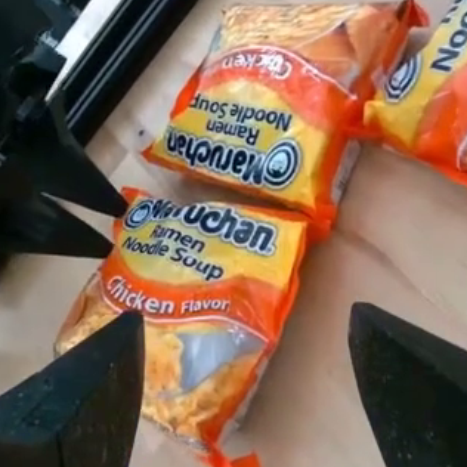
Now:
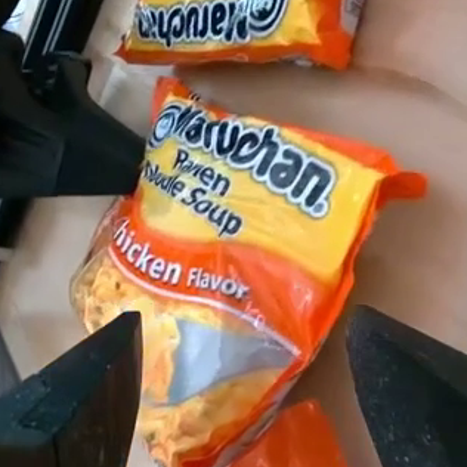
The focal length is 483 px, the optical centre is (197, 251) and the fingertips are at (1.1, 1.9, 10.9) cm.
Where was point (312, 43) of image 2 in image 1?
[310, 206]
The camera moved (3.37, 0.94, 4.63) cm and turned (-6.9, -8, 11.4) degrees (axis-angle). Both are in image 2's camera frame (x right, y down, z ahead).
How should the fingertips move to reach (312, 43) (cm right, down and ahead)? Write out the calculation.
In image 1: (310, 206)
Lens distortion: small
With the camera's turn undone = (310, 206) rotated by (6.9, 8, -11.4) degrees = (369, 113)
Disparity in y = 113 - 43 = 70 px
Pixels from centre = 113 - 251 = -138 px
Depth = (focal length × move down - pixels from centre × move ahead) / disparity = (483 × 0.94 - (-138) × 4.63) / 70 = (454.02 - (-638.94)) / 70 = 1092.96 / 70 = 15.6 cm
Right of the camera = (x - centre x) × depth / focal length = (312 - 197) × 15.6 / 483 = 3.7 cm
Down from the camera = (y - centre y) × depth / focal length = (43 - 251) × 15.6 / 483 = -6.7 cm
Offset = (right, down, depth) - fingertips = (3.7, -6.7, 15.6) - (1.1, 1.9, 10.9) = (2.6, -8.6, 4.7) cm
Between the fingers? no
